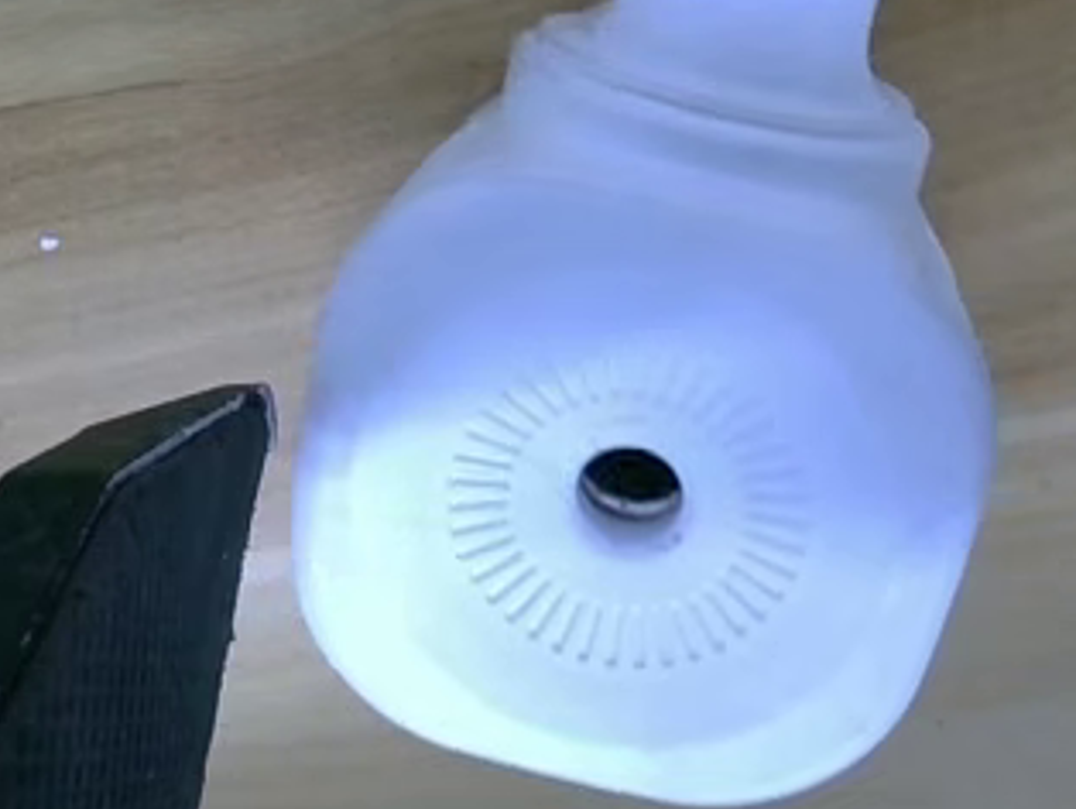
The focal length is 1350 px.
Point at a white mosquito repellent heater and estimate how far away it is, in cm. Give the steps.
Pixel: (645, 454)
Edge pixels: (389, 208), (960, 306)
Size in pixels = sqrt((960 - 389)^2 + (306 - 208)^2) = 579 px
Physical size: about 4.4 cm
Distance = focal length * physical size / size in pixels = 1350 * 4.4 / 579 = 10.3 cm
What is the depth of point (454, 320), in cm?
9.8
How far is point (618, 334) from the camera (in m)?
0.095
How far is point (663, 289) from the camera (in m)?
0.094
